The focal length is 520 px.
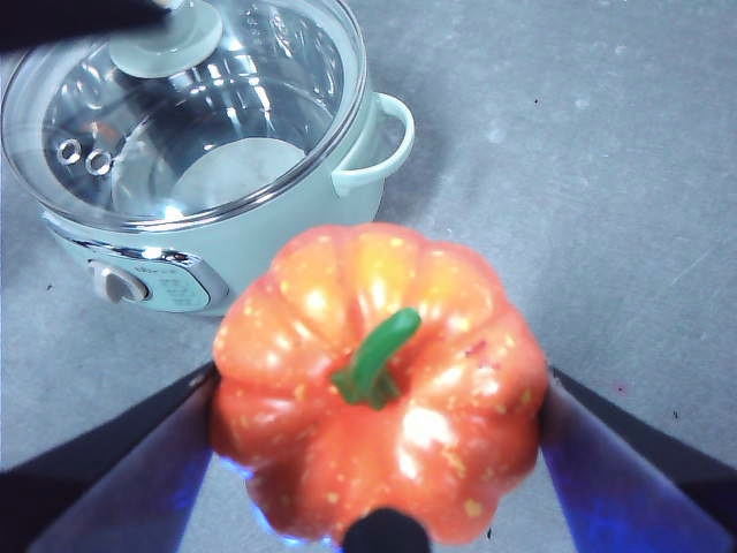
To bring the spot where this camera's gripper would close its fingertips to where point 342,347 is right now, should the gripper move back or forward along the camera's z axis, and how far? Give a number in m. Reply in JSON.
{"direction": "back", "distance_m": 0.030}

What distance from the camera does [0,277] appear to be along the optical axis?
17.58 inches

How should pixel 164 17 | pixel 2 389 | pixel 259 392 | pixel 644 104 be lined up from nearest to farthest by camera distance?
pixel 259 392
pixel 164 17
pixel 2 389
pixel 644 104

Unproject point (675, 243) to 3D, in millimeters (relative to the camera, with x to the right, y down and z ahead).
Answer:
(236, -25, 414)

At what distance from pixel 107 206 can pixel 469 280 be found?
0.36 m

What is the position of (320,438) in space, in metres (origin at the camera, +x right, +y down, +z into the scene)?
(-0.010, 0.028, 0.090)

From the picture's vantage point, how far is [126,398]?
38.7 cm

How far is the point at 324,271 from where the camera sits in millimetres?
110

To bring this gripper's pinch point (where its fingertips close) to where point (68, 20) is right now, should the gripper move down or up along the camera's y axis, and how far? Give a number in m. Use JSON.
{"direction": "up", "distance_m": 0.130}

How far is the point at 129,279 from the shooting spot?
326 millimetres

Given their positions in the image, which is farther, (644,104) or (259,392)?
(644,104)

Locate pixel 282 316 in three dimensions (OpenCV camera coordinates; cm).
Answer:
(-2.0, 0.9, 10.7)

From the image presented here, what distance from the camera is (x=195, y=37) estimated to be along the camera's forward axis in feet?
1.02

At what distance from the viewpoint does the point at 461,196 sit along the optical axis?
17.79 inches

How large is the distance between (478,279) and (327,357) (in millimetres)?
37

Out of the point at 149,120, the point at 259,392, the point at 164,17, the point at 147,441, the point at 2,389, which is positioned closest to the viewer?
the point at 147,441

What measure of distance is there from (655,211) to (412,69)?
10.56 inches

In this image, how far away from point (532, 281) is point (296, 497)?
0.37m

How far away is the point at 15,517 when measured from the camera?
0.178 ft

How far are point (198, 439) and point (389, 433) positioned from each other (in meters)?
0.04

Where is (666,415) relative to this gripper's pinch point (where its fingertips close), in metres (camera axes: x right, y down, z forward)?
(0.195, 0.069, 0.220)

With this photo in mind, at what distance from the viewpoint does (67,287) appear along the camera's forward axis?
43.7 cm

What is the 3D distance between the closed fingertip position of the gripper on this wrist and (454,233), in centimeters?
31.3

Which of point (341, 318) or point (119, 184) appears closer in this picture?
point (341, 318)

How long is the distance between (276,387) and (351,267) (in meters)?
0.03

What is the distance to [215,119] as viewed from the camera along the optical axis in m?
0.47

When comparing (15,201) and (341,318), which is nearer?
(341,318)
